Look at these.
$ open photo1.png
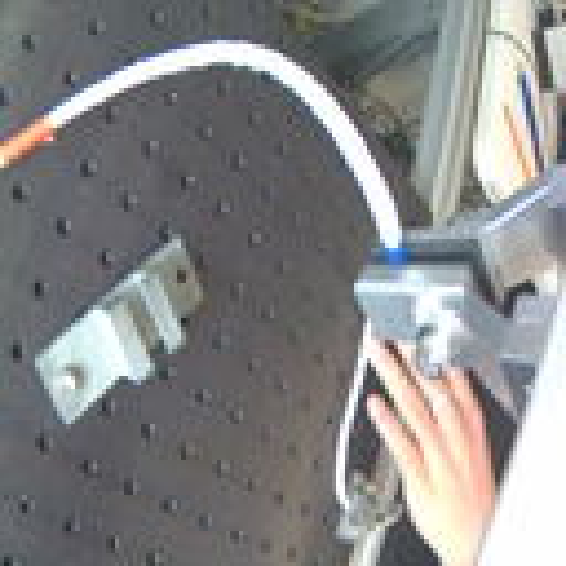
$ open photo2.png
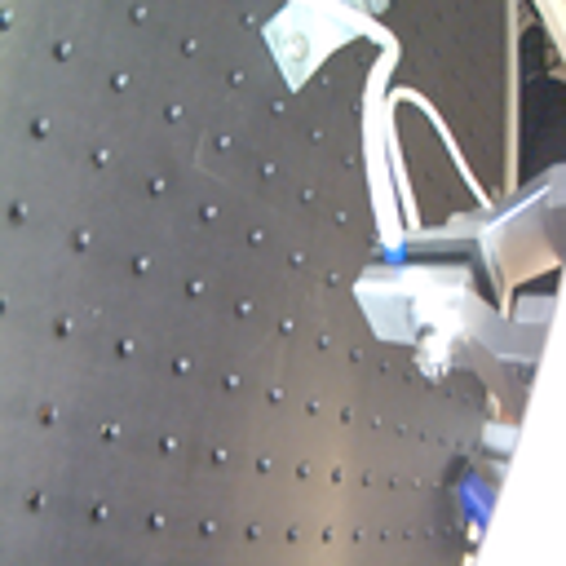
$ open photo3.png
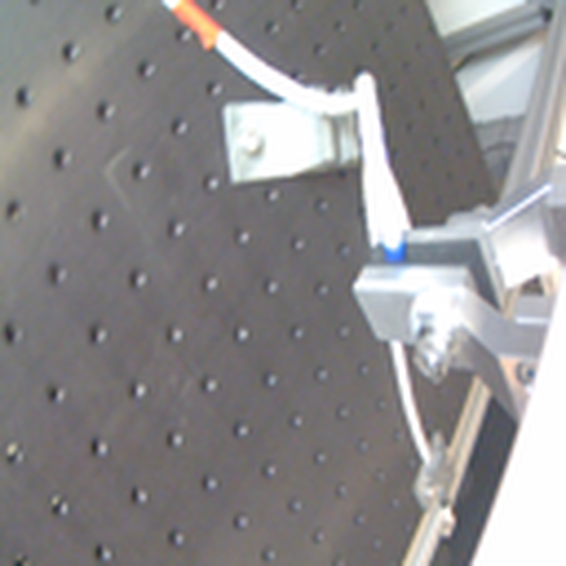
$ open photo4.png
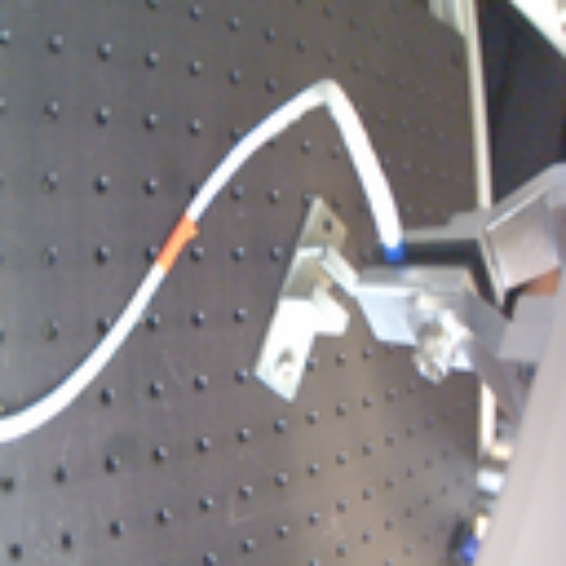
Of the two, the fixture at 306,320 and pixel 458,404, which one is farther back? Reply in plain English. That would be pixel 458,404.
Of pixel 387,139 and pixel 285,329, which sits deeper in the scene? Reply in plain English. Probably pixel 387,139.
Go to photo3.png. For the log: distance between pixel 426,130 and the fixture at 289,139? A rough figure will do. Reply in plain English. About 138 millimetres apart.
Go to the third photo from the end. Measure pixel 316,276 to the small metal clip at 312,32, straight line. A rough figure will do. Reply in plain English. Somewhere around 94 millimetres.
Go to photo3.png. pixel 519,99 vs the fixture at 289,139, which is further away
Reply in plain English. Pixel 519,99 is deeper.
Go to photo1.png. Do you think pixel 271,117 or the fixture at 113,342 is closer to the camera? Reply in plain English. the fixture at 113,342
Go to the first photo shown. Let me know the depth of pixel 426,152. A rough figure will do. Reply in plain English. Depth: 437 millimetres.
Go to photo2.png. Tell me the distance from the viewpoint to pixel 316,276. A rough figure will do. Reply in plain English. About 229 millimetres from the camera.
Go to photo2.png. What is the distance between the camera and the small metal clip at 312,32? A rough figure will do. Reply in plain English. Estimated at 227 millimetres.
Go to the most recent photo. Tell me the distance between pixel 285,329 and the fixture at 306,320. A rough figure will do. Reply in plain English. They're about 15 millimetres apart.
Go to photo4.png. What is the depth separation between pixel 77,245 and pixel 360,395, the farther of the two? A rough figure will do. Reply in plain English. by 106 millimetres
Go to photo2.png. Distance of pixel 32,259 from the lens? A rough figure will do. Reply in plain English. It's about 149 millimetres away.
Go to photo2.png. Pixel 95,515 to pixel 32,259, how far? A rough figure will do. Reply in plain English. Straight line: 77 millimetres.
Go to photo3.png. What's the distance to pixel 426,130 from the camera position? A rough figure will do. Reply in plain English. The depth is 322 millimetres.
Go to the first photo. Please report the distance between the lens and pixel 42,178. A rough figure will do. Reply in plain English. Around 197 millimetres.
